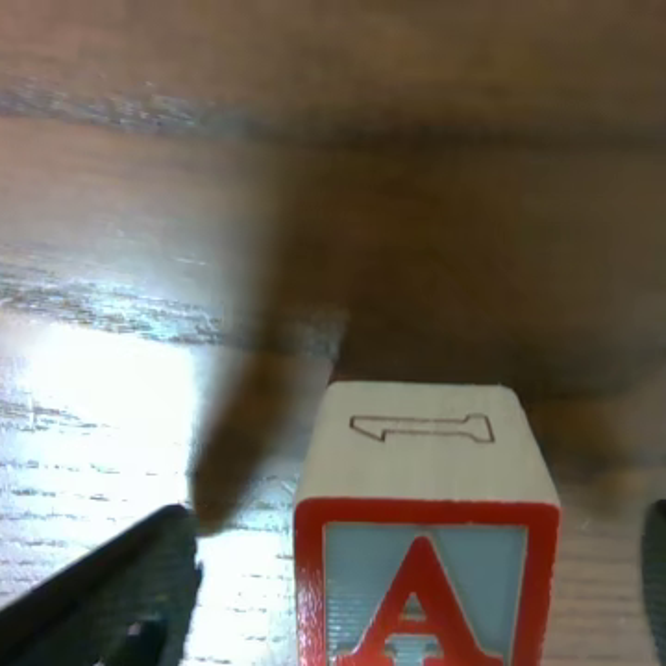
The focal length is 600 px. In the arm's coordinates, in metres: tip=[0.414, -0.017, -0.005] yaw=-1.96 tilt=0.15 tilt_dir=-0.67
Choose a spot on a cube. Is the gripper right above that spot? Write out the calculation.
Cube: pixel (428, 554)
Where the gripper would land: (406, 523)
Offset right in the picture ≈ 0.001 m
Offset up in the picture ≈ 0.018 m, ignoring height (the point only appears below the landing spot because of the viewpoint)
Picture right, in the arm's axes = (cos(yaw), sin(yaw)) = (cos(-1.96), sin(-1.96)) = (-0.379, -0.925)
Picture up, in the arm's axes = (-sin(yaw), cos(yaw)) = (0.925, -0.379)
Move = offset right * picture right + offset up * picture up = 0.001 * (-0.379, -0.925) + 0.018 * (0.925, -0.379) = (0.016, -0.008) m
New position = tip + move = (0.414, -0.017) + (0.016, -0.008) = (0.430, -0.025) m
Length of the move = sqrt(0.016^2 + (-0.008)^2) = 0.018 m
Lined up (within 0.02 m)? 0.018 < 0.02, so yes
